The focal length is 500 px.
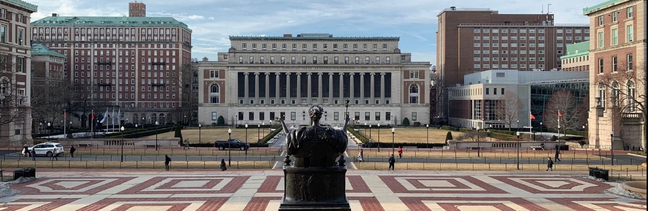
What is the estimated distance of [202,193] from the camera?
28.1 metres

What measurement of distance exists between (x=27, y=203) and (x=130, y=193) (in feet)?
16.4

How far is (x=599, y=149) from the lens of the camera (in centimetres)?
5709

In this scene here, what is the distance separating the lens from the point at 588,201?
2609 cm

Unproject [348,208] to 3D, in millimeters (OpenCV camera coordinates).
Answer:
(472, 1992, 9562)

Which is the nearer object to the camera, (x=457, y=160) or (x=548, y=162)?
(x=548, y=162)

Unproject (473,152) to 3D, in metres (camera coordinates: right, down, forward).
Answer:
(16.77, 5.27, 55.69)

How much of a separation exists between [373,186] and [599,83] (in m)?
39.2

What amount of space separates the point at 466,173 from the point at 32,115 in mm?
71909

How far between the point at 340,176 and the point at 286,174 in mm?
1098

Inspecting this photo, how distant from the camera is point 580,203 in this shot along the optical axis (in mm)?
25547

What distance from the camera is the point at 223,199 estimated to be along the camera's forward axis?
26297 mm

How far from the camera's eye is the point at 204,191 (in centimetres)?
2855

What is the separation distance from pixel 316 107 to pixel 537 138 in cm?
6524

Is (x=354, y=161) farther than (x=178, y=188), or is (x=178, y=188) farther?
(x=354, y=161)

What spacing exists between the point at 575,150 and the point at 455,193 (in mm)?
37308

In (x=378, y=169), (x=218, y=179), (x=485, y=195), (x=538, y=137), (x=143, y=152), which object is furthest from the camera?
(x=538, y=137)

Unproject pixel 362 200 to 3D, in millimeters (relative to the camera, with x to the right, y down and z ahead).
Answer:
(2024, 4950, 25844)

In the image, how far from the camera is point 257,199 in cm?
2592

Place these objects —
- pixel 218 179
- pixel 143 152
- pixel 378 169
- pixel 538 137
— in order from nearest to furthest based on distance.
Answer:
pixel 218 179 < pixel 378 169 < pixel 143 152 < pixel 538 137

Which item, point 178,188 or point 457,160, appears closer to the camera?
point 178,188

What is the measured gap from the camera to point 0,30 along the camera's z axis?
61.1 metres

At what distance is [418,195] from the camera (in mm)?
27422
